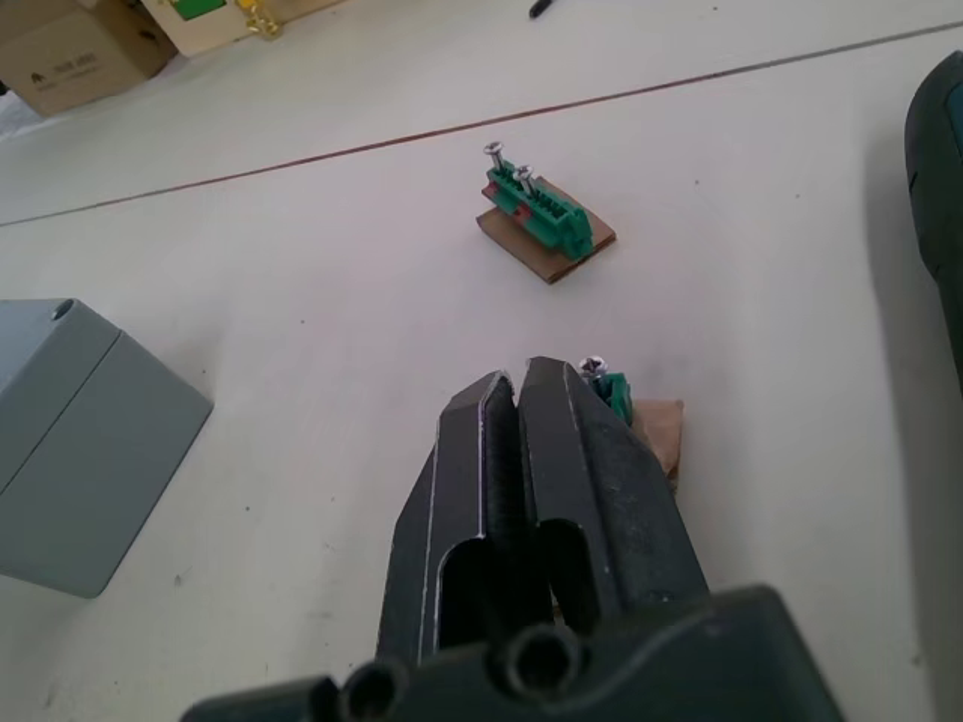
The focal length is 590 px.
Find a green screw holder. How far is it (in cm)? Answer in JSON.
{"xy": [557, 221], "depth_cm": 16.4}
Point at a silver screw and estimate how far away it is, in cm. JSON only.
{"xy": [492, 149], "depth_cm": 18.1}
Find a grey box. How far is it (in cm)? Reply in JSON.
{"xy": [98, 421], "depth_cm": 16.3}
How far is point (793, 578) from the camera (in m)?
0.111
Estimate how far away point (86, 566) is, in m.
0.161
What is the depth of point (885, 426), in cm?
12.5
